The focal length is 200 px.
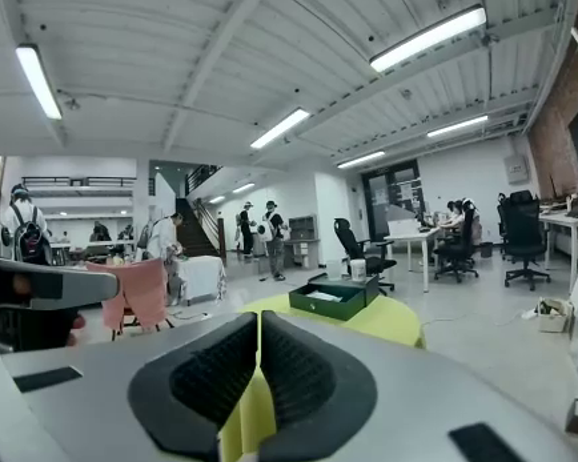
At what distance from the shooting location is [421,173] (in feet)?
17.201

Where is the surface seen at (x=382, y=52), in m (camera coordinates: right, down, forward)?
(1.016, -1.755, 1.550)

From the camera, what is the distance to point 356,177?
6.248 m

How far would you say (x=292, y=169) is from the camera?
5.514 metres

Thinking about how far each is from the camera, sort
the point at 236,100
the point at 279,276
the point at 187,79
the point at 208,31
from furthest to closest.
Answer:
the point at 279,276, the point at 236,100, the point at 187,79, the point at 208,31

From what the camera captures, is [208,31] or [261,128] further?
[261,128]

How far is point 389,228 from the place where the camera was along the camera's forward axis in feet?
9.445

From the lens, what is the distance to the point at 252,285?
13.353 feet

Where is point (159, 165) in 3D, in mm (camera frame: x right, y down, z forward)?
(-3755, -1885, 4957)

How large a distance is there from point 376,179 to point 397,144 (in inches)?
50.33

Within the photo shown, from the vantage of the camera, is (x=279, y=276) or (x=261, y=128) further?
(x=279, y=276)

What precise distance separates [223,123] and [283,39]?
1.908 m

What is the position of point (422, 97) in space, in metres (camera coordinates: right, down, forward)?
(2.479, -2.298, 2.922)

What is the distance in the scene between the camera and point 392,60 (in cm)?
160.6

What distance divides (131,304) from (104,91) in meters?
2.695

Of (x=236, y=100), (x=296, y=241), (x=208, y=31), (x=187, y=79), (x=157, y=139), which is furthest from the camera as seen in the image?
(x=296, y=241)

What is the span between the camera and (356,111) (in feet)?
10.952

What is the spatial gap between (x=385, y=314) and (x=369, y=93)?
312.2 cm

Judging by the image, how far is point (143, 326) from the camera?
4.640 ft

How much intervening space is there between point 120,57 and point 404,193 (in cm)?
667.1

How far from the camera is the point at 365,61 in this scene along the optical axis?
2097 mm

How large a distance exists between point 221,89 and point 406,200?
5.426 m

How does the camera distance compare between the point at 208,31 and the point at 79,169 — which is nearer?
the point at 208,31
